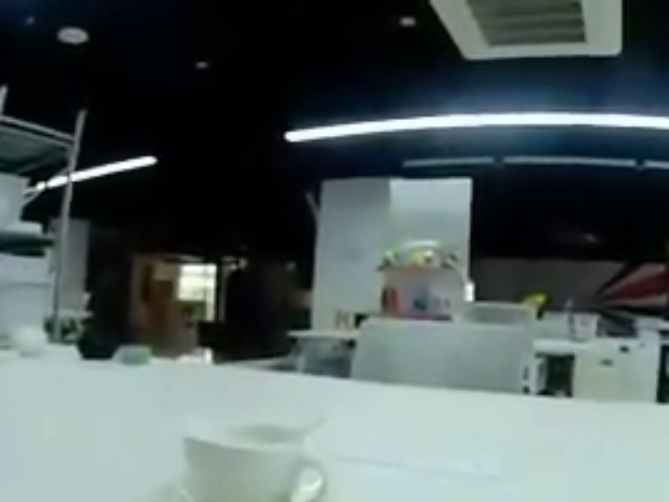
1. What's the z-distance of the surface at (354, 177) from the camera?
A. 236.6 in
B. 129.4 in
A
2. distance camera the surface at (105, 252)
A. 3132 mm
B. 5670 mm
B
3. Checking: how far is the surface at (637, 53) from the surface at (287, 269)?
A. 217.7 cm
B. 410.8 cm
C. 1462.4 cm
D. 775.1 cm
B
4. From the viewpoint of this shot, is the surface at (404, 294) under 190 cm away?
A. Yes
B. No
B
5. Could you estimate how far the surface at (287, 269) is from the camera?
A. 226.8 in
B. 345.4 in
A
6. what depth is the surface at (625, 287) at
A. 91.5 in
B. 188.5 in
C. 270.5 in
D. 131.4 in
B
